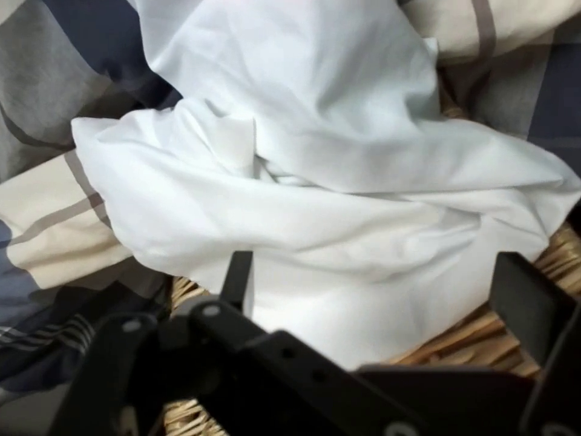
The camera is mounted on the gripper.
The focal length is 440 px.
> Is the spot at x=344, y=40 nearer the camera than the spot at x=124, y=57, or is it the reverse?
spot at x=344, y=40
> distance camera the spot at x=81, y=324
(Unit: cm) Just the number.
43.6
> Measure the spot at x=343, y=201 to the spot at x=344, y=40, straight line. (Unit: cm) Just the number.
7.6
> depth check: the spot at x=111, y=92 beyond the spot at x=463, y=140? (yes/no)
Yes.
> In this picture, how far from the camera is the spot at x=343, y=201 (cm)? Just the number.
22.5
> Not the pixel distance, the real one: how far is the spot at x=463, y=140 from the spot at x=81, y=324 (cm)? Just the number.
39.3
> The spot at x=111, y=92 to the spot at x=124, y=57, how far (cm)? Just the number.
2.9
